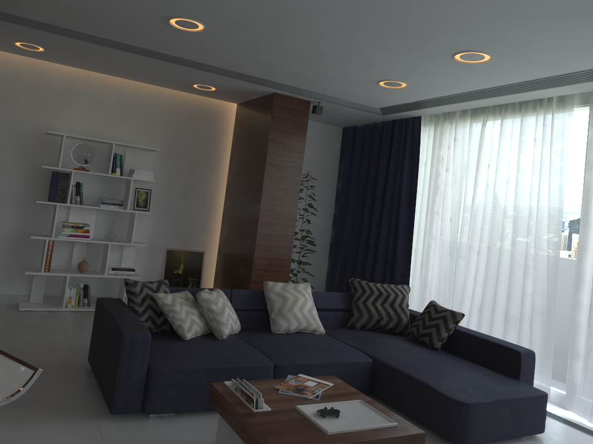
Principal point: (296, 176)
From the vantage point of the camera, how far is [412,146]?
594cm

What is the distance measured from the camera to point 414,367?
3.63 meters

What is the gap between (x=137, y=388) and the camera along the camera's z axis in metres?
2.99

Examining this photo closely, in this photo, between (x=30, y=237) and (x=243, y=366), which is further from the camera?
(x=30, y=237)

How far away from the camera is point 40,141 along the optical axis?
214 inches

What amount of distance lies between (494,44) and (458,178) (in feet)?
7.30

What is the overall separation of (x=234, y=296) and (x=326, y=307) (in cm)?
91

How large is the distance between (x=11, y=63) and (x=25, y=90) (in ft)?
0.99

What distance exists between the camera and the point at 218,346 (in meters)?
3.55

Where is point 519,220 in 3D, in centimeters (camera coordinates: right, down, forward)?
(201, 40, 461)

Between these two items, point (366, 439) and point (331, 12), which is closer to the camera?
point (366, 439)

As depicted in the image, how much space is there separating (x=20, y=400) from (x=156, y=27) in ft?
8.67

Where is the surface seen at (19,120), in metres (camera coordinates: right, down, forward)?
(-2.88, -0.58, 5.33)

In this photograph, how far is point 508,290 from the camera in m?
4.58

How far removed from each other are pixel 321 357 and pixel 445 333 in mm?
1170

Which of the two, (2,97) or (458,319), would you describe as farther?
(2,97)

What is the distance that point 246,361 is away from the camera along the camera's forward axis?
3.35m

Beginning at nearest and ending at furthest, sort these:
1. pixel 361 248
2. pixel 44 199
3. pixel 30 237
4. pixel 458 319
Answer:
pixel 458 319, pixel 30 237, pixel 44 199, pixel 361 248

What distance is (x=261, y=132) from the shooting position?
5.64m

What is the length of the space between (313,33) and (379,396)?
2650mm

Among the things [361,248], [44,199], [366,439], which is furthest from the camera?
[361,248]

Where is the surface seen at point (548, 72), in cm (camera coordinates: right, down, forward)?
(185, -77, 377)

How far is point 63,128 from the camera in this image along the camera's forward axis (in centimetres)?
553
